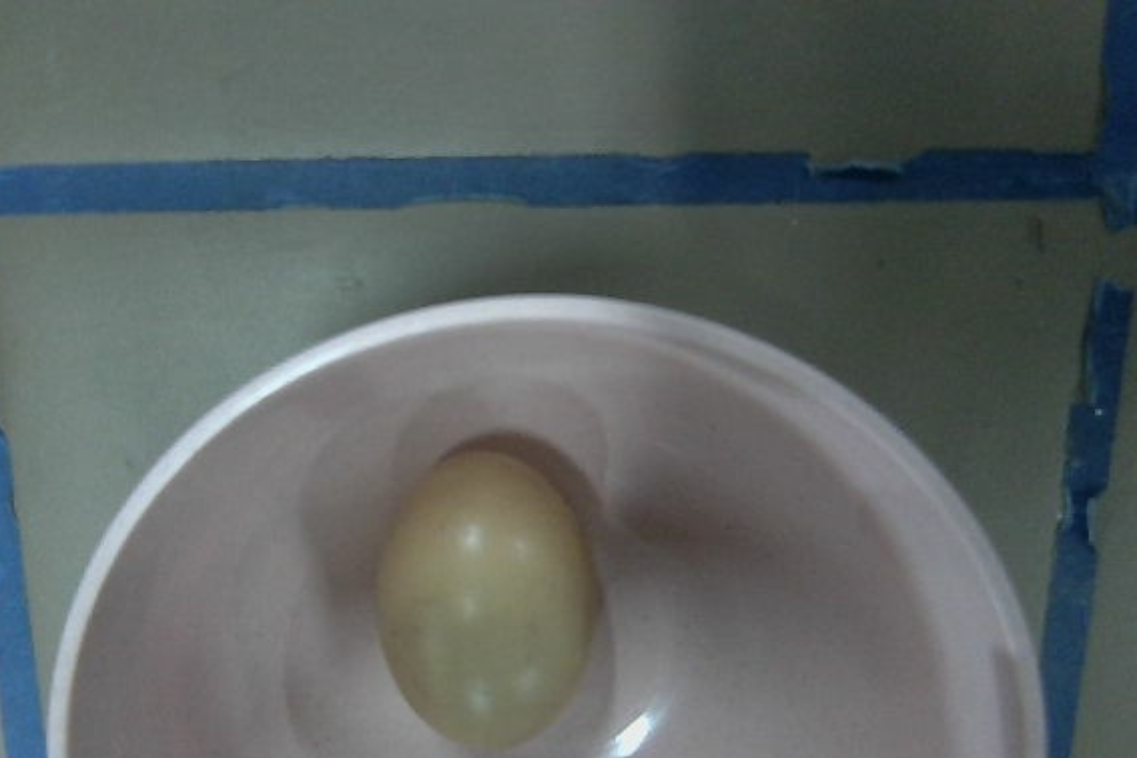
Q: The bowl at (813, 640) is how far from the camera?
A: approx. 7.0 in
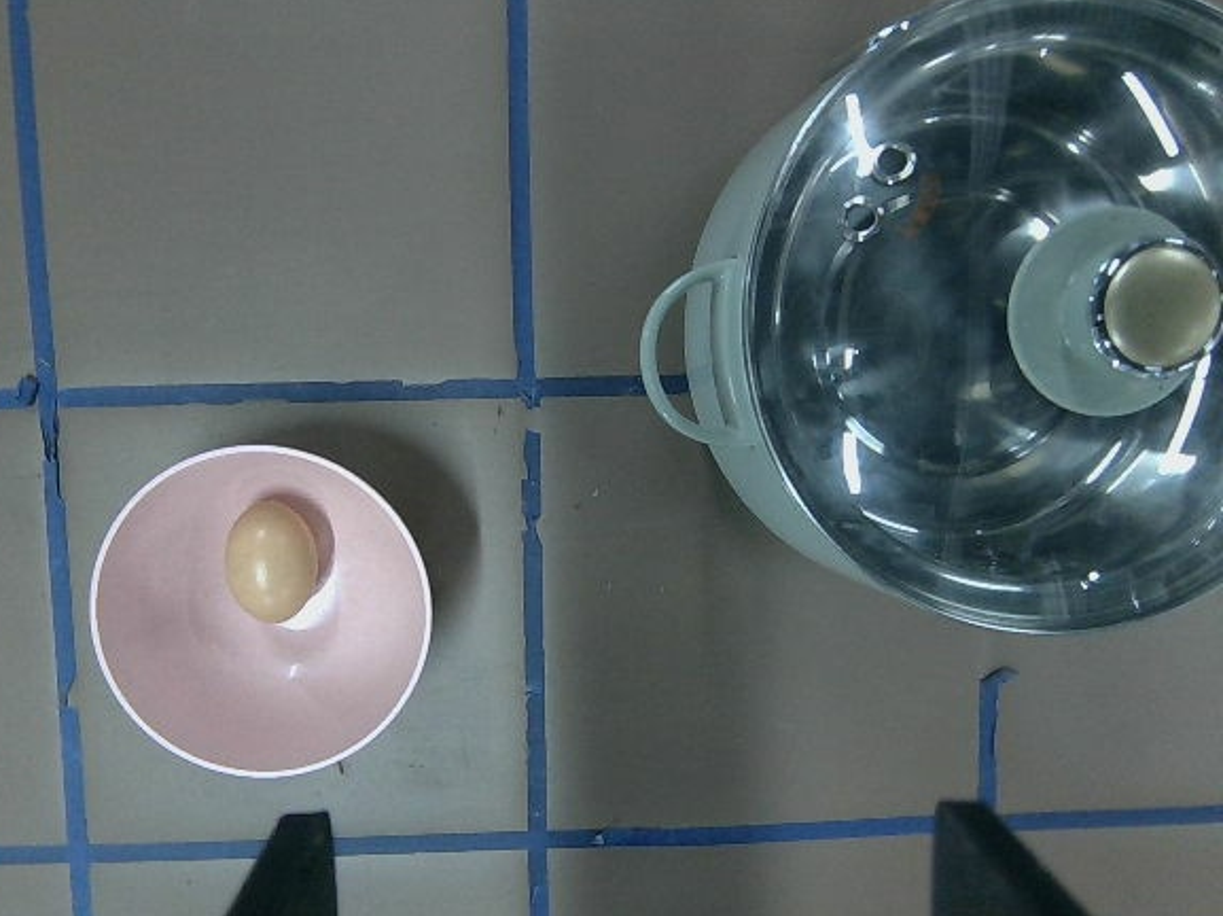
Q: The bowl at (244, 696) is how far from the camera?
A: approx. 18.6 in
